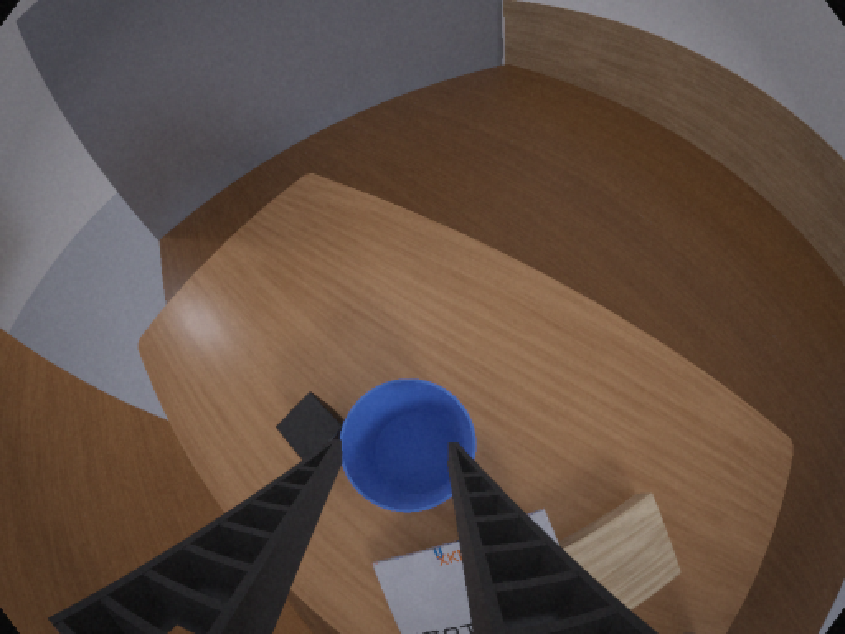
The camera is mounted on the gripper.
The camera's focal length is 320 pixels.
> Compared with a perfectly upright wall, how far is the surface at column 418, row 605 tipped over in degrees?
About 77 deg
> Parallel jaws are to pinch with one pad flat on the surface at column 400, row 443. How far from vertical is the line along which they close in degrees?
About 0 deg
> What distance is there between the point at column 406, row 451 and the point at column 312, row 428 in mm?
About 62mm
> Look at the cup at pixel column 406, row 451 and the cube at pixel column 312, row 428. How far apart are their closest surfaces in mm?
About 8mm
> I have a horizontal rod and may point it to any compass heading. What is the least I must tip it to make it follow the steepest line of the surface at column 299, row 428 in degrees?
About 0 deg
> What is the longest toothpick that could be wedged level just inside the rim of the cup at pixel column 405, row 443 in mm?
About 69mm
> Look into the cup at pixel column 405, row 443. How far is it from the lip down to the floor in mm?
About 45mm
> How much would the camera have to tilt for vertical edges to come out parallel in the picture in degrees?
About 59 deg
